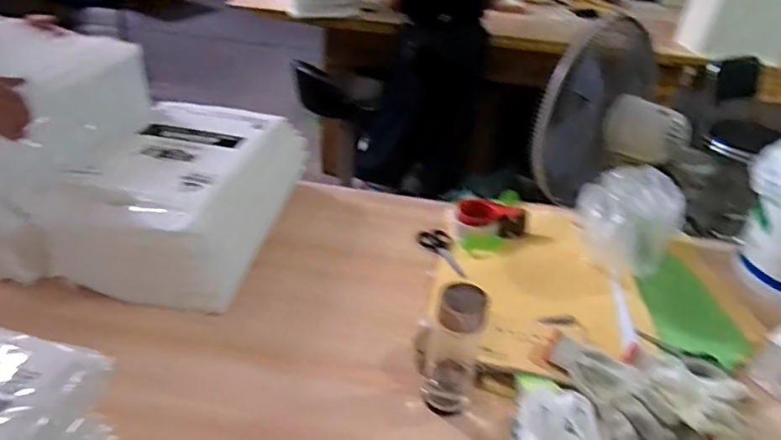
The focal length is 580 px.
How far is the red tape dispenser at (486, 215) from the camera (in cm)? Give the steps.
Endpoints: (454, 214), (526, 220)
True span ≈ 14.3 cm
Apparent span = √((526 − 454)² + (220 − 214)²) = 72 px
Depth = focal length × true span ÷ apparent span = 580 × 14.3 ÷ 72 = 115.2 cm
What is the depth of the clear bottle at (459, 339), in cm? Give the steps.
Endpoints: (470, 283), (435, 411)
True span ≈ 17.9 cm
Apparent span = √((470 − 435)² + (411 − 283)²) = 133 px
Depth = focal length × true span ÷ apparent span = 580 × 17.9 ÷ 133 = 78.1 cm
